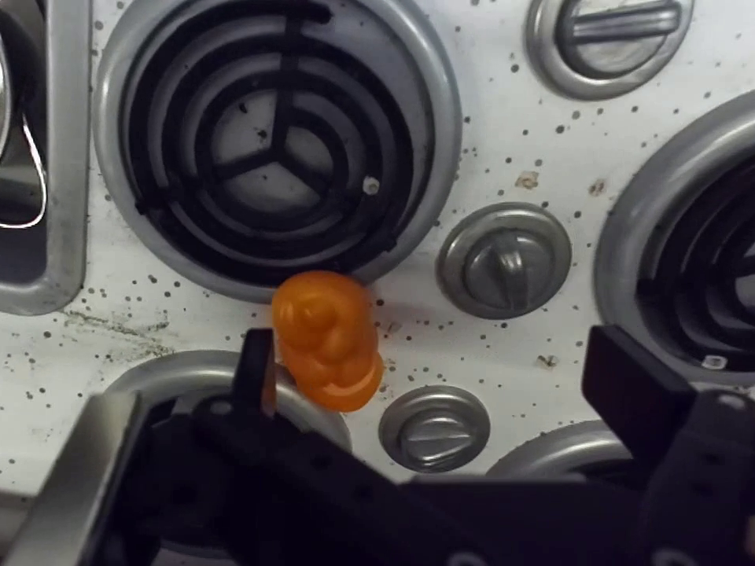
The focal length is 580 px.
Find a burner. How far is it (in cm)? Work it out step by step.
Pixel: (277, 203)
Edges: (98, 150), (458, 150)
Size in pixels = 458 - 98 = 360 px
Actual size ~ 13.5 cm
Distance = focal length * actual size / size in pixels = 580 * 13.5 / 360 = 21.8 cm
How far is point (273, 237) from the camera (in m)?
0.235
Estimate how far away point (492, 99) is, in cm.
21.3
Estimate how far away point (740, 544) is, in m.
0.072
